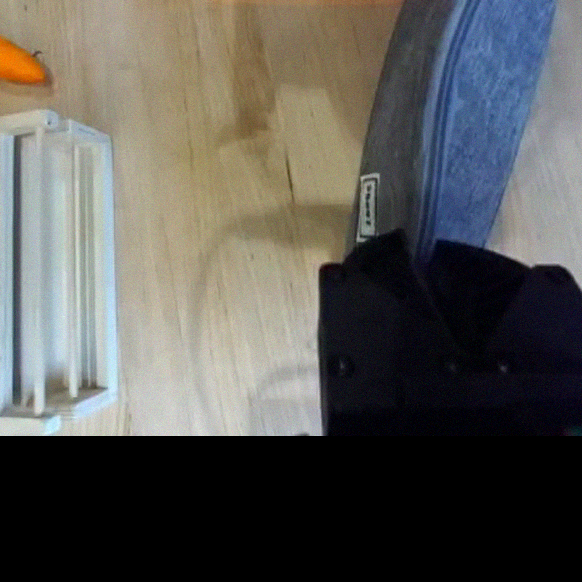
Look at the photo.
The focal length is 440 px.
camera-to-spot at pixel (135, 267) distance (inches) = 12.3
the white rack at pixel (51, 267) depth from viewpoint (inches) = 11.5
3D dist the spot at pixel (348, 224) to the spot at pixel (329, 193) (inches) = 1.0
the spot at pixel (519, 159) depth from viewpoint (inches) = 10.4
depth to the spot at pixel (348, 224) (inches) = 11.2
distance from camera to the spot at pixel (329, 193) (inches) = 11.3
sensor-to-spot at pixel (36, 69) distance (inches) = 12.8
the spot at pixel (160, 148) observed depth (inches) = 12.5
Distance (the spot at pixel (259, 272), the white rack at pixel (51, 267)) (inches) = 5.3
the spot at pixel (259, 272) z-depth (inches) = 11.6
